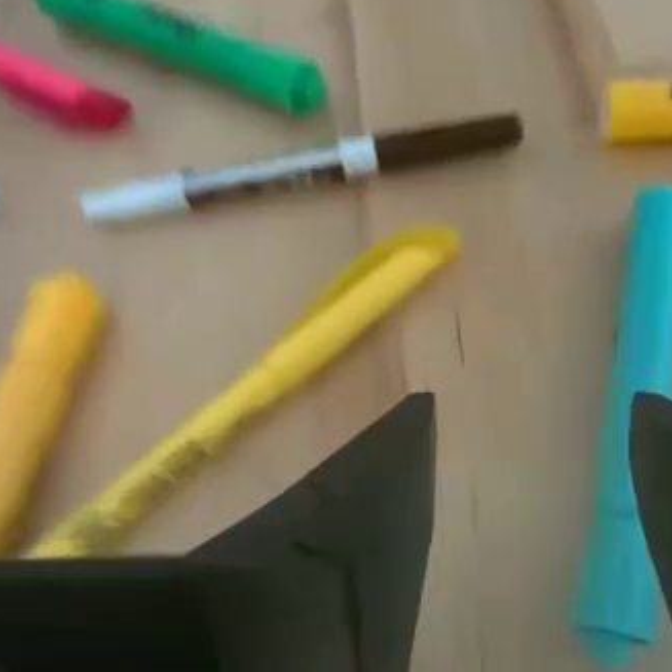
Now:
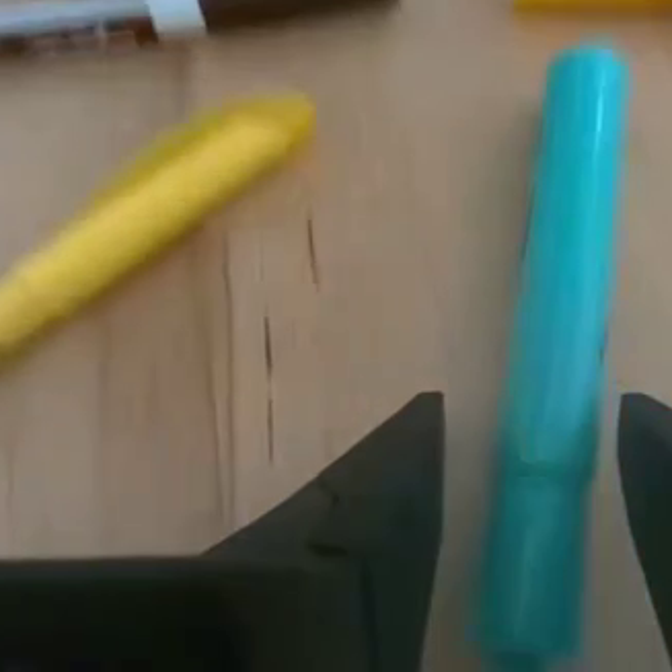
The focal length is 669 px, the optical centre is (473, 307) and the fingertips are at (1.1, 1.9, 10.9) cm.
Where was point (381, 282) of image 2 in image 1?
[509, 365]
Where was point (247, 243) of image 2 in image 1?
[414, 334]
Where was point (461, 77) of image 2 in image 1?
[568, 201]
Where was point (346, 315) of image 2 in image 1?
[484, 389]
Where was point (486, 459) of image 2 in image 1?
[586, 503]
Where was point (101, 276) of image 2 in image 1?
[318, 359]
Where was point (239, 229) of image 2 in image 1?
[408, 324]
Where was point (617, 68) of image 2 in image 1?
out of view
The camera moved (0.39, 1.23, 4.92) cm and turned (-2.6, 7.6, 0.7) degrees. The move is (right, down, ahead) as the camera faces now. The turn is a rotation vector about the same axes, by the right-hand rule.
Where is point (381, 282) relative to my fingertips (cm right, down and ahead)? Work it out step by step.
In image 1: (509, 365)
Lens distortion: small
Without the rotation = (509, 365) rotated by (2.6, -7.6, -0.7) degrees = (421, 335)
Disparity in y = 335 − 282 = 53 px
Pixels from centre = 335 − 307 = 28 px
Depth = (focal length × move down − pixels from centre × move ahead) / disparity = (669 × 1.23 − 28 × 4.92) / 53 = (822.87 − 137.76) / 53 = 685.11 / 53 = 12.9 cm
Right of the camera = (x − centre x) × depth / focal length = (381 − 473) × 12.9 / 669 = -1.8 cm
Down from the camera = (y − centre y) × depth / focal length = (282 − 307) × 12.9 / 669 = -0.5 cm
Offset = (right, down, depth) − fingertips = (-1.8, -0.5, 12.9) − (1.1, 1.9, 10.9) = (-2.9, -2.4, 2.0) cm
Between the fingers? no
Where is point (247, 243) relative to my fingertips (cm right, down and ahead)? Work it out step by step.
In image 1: (414, 334)
Lens distortion: small
Without the rotation = (414, 334) rotated by (2.6, -7.6, -0.7) degrees = (323, 305)
Disparity in x = 323 − 247 = 76 px
Pixels from centre = 323 − 473 = -150 px
Depth = (focal length × move right − pixels from centre × move ahead) / disparity = (669 × 0.39 − (-150) × 4.92) / 76 = (260.91 − (-738)) / 76 = 998.91 / 76 = 13.1 cm
Right of the camera = (x − centre x) × depth / focal length = (247 − 473) × 13.1 / 669 = -4.4 cm
Down from the camera = (y − centre y) × depth / focal length = (243 − 307) × 13.1 / 669 = -1.3 cm
Offset = (right, down, depth) − fingertips = (-4.4, -1.3, 13.1) − (1.1, 1.9, 10.9) = (-5.5, -3.2, 2.2) cm
Between the fingers? no
